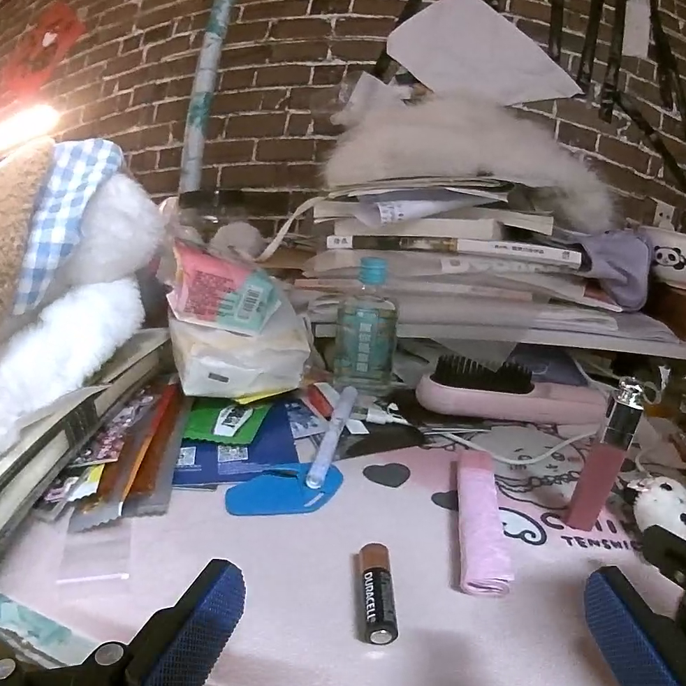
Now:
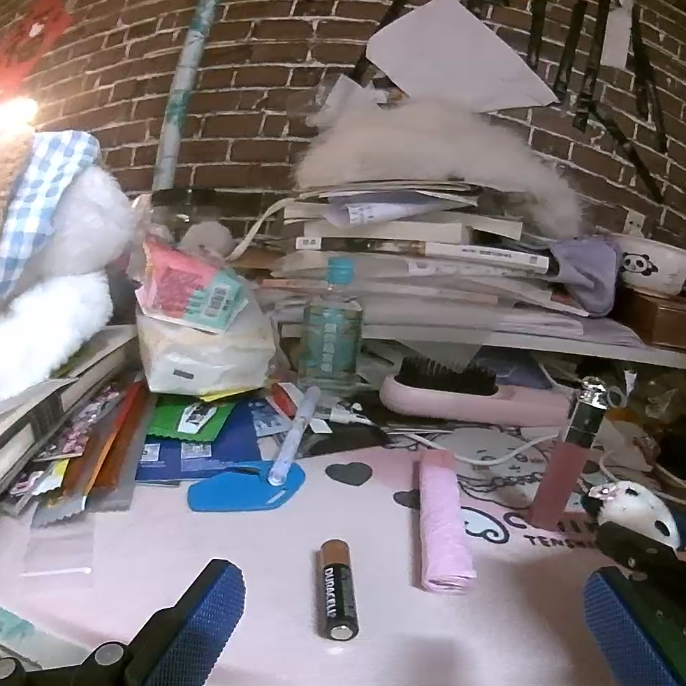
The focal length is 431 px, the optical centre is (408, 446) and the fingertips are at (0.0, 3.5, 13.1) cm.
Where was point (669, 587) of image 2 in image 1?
out of view
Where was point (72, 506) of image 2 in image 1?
[108, 512]
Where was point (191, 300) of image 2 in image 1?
[223, 303]
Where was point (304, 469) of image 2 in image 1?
[341, 471]
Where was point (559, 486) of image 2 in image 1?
[597, 486]
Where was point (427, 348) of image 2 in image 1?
[462, 346]
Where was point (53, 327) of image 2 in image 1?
[84, 335]
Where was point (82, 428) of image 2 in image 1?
[117, 433]
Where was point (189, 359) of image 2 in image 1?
[223, 362]
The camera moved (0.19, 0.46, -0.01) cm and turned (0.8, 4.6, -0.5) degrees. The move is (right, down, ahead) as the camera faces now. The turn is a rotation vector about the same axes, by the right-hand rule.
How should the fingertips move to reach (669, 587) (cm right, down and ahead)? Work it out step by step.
Match in image 1: out of view, so can't triangulate
Depth by eye ≈ 15.0 cm
Right of the camera ≈ 11.0 cm
Down from the camera ≈ 5.9 cm
Offset = (right, down, depth) − fingertips = (11.0, 5.9, 15.0) − (0.0, 3.5, 13.1) = (11.0, 2.4, 1.9) cm
Would the fingertips close on that exact spot? no
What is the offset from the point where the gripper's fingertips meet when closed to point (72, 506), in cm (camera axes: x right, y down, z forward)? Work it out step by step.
Match in image 1: (108, 512)
Lens distortion: too large to triangulate
Depth by eye ≈ 16.8 cm
Right of the camera ≈ -17.1 cm
Down from the camera ≈ 3.1 cm
Offset = (right, down, depth) − fingertips = (-17.1, 3.1, 16.8) − (0.0, 3.5, 13.1) = (-17.1, -0.4, 3.7) cm
Would the fingertips close on that exact spot? no
